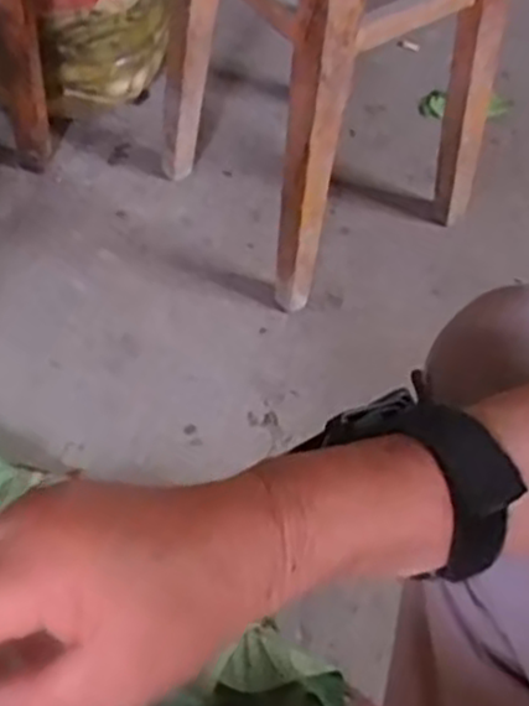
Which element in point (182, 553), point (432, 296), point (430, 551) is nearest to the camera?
point (182, 553)

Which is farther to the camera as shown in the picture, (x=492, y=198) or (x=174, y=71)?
(x=492, y=198)

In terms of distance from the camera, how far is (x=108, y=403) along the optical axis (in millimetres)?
816

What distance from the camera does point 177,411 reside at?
2.695 ft

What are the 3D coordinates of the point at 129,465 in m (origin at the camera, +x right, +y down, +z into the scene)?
(-0.122, 0.100, 0.799)

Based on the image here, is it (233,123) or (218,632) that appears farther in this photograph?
(233,123)

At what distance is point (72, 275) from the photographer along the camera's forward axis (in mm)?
909

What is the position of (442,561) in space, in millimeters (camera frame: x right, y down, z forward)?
(62, 72, 313)

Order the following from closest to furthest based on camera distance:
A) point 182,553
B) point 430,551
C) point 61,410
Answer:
point 182,553 < point 430,551 < point 61,410

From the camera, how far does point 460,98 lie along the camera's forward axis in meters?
0.846

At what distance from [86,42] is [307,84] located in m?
0.371

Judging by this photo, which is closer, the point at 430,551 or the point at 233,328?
the point at 430,551

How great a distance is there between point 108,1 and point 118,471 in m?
0.499

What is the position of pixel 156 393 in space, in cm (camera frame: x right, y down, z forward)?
(-10.1, 3.7, 82.7)

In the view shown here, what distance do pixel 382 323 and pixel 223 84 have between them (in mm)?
430

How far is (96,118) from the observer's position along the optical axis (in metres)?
1.037

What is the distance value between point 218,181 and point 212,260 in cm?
12.7

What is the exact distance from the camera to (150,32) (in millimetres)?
992

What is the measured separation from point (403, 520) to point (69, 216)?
29.21 inches

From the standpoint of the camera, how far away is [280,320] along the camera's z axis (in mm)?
883

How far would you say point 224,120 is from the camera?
1061 millimetres

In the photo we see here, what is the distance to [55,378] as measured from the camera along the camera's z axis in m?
0.830

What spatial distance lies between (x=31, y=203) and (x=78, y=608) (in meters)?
0.770
